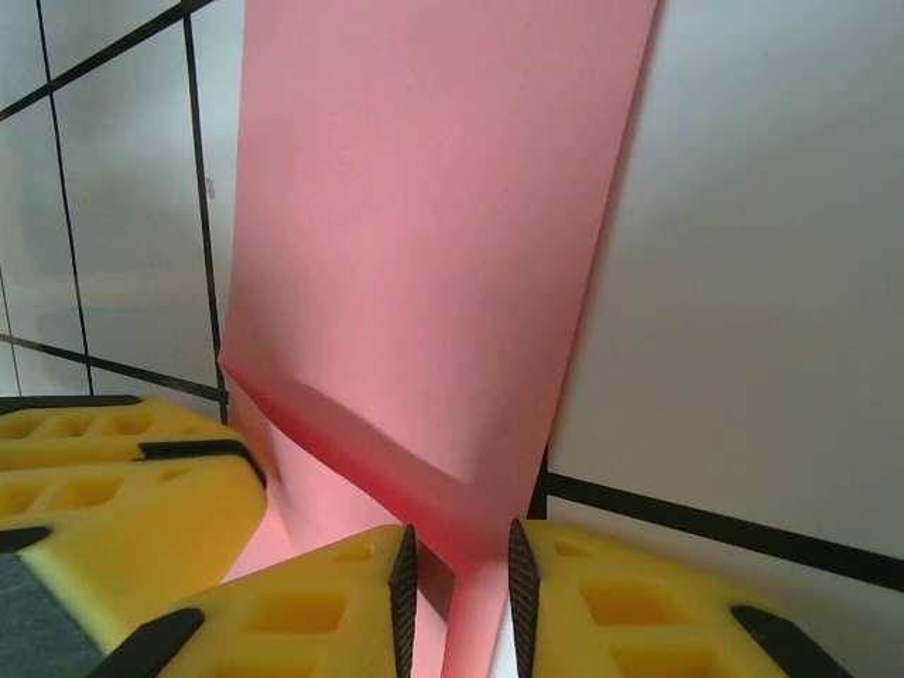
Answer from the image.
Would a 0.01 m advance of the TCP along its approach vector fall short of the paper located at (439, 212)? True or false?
true
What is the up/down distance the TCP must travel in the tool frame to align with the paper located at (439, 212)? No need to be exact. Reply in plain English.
A correction of 0.05 m up.
